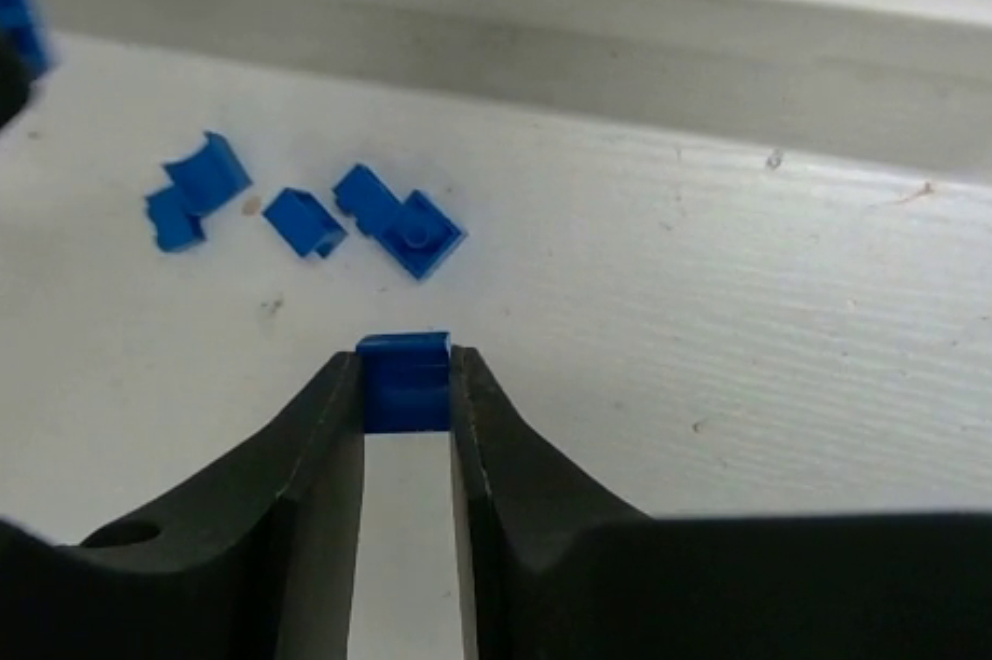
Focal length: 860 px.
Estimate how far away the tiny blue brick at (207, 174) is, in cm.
22.5
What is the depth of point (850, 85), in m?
0.191
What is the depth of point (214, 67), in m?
0.227
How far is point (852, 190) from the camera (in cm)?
19.1
